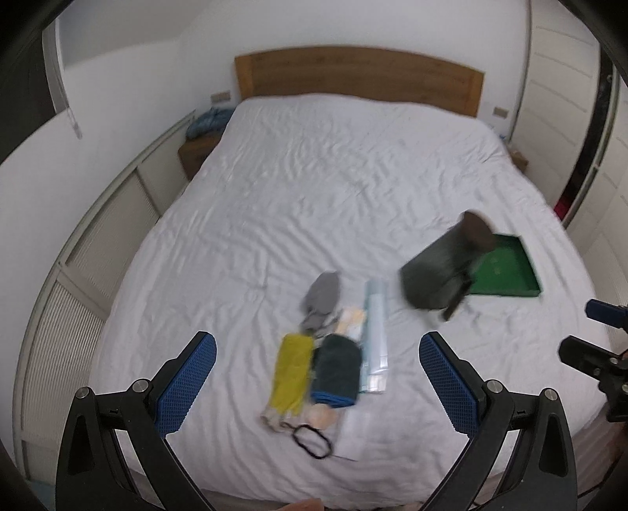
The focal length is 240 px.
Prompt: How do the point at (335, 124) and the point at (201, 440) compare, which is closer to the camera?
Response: The point at (201, 440).

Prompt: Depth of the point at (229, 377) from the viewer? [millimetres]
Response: Approx. 419 mm.

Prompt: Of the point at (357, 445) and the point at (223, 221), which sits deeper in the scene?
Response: The point at (223, 221).

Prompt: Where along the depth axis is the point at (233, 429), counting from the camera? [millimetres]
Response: Approx. 356 mm.

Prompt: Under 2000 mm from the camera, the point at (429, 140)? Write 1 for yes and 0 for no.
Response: 1

